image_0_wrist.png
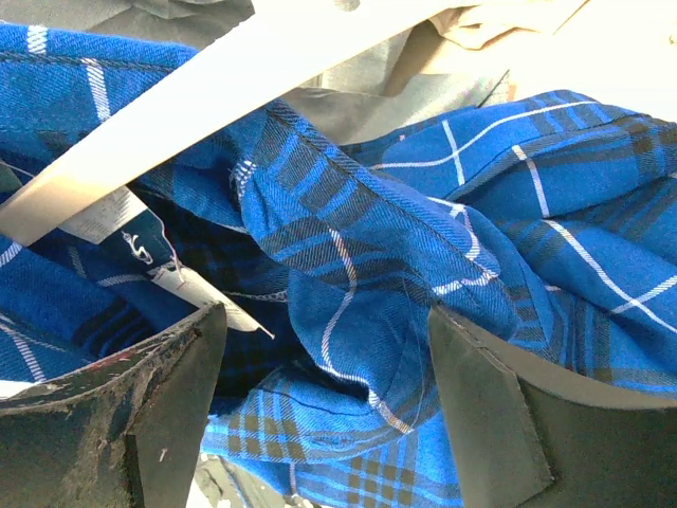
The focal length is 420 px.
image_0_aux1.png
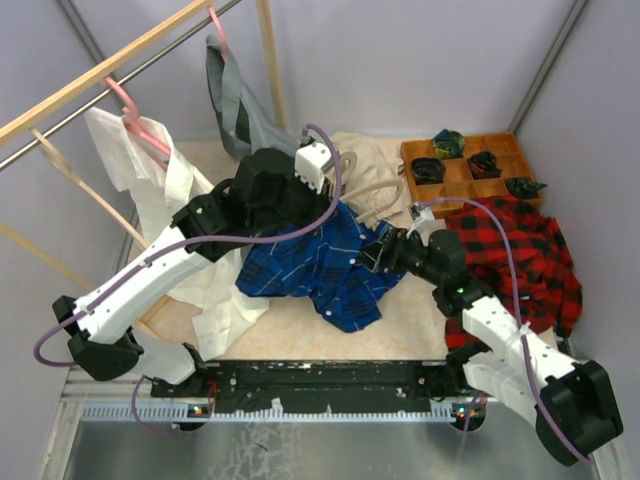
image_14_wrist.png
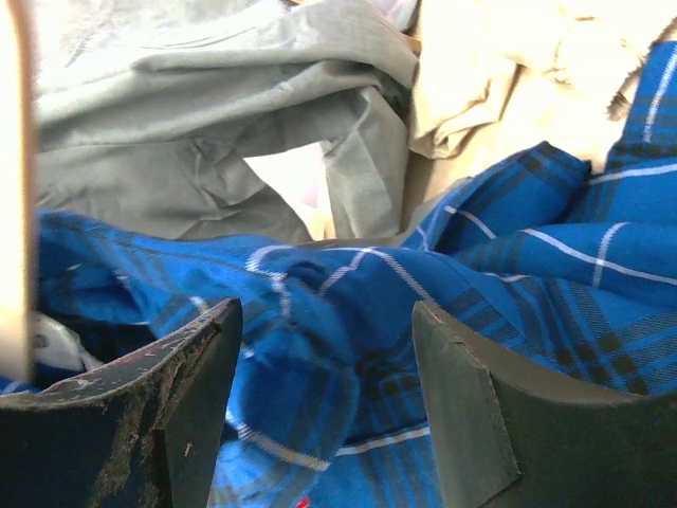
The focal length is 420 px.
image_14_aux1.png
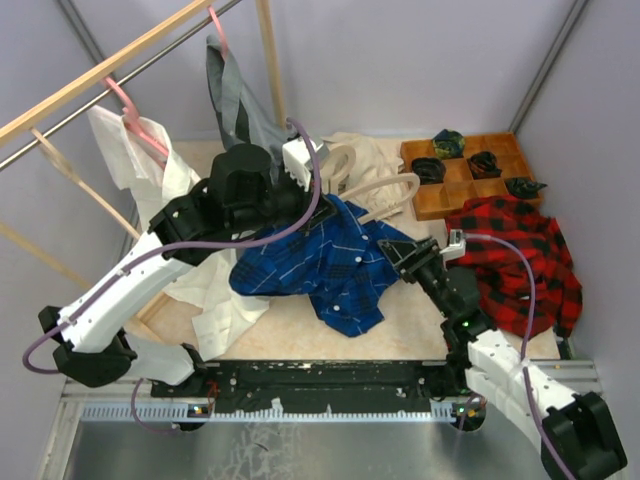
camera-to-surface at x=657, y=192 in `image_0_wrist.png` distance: 21.1 centimetres
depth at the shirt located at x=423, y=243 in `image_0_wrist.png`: 13.0 centimetres
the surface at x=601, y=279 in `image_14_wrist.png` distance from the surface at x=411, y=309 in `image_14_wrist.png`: 9.4 centimetres
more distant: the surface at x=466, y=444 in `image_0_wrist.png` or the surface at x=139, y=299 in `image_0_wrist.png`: the surface at x=139, y=299 in `image_0_wrist.png`
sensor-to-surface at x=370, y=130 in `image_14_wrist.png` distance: 37.9 centimetres
